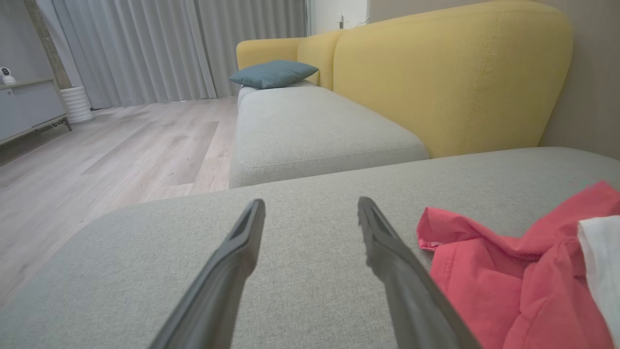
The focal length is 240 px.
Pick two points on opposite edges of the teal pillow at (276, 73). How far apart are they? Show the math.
Real size ≈ 65.3 cm
Edges: (229, 78), (318, 69)
Size in the image = √((318 - 229)² + (78 - 69)²) = 89 px
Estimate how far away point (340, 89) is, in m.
1.400
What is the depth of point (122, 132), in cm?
207.8
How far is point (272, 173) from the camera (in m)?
0.578
